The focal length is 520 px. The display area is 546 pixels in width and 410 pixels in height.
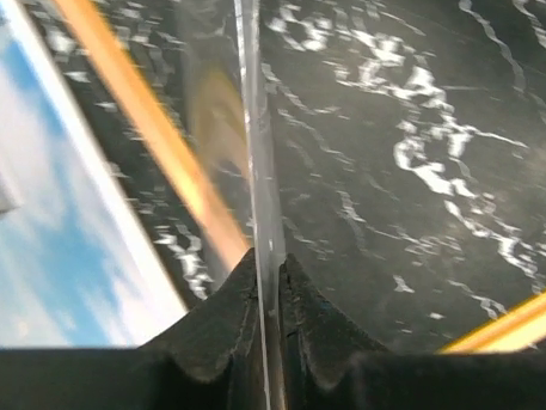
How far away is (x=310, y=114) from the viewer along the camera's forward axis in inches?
15.21

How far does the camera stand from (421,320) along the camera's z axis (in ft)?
1.288

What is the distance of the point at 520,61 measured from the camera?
0.362 meters

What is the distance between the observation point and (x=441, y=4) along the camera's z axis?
365 mm

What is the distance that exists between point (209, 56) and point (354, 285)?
206mm

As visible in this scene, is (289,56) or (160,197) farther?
(160,197)

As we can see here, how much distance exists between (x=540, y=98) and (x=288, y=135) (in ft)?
0.600

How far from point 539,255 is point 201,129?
269 millimetres

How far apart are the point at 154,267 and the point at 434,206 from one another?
0.727ft

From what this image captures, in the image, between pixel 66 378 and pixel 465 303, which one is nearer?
pixel 66 378

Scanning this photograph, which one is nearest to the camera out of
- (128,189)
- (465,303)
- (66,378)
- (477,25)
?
(66,378)

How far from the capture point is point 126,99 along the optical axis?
1.314ft

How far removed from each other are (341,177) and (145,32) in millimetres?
187

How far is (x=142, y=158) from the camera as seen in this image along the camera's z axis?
40.8cm

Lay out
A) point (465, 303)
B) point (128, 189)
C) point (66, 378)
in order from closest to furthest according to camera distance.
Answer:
1. point (66, 378)
2. point (465, 303)
3. point (128, 189)

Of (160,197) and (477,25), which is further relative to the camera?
(160,197)

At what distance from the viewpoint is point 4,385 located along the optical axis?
3.2 centimetres

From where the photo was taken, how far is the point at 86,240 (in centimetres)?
41.9

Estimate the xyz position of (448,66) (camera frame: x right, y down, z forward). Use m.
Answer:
(0.127, -0.100, 0.369)

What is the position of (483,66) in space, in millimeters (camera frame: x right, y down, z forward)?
(151, -99, 366)

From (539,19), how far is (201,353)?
1.232ft

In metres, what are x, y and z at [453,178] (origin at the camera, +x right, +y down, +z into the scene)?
(0.133, -0.019, 0.378)

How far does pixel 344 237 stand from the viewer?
393 mm
